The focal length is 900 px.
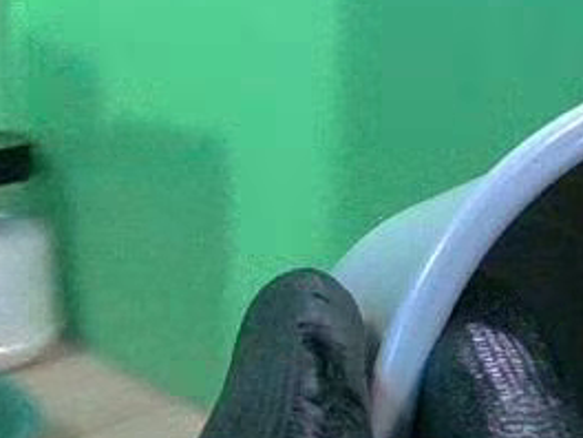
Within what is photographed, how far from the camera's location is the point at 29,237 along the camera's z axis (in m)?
0.596

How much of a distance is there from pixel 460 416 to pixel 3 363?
570 mm

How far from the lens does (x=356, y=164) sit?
412 millimetres

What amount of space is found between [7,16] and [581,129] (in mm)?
643

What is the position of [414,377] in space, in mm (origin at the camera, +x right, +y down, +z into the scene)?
(10, 13, 73)

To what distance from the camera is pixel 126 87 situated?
54.6 cm

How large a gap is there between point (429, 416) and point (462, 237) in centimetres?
1.5

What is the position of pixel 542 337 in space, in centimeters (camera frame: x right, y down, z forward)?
(2.1, 1.0, 7.5)

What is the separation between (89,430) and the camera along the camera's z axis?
0.518m

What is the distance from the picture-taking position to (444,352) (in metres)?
0.073

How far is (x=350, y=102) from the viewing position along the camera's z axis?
1.348 feet

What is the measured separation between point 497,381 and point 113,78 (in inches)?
20.21

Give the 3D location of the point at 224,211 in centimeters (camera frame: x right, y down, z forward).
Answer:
(-3.6, -0.3, 49.0)

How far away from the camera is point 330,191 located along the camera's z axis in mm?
428

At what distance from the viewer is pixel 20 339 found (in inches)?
23.57

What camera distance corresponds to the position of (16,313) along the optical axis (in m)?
0.595

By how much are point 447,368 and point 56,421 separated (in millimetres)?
493

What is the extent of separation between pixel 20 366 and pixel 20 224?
9.5cm
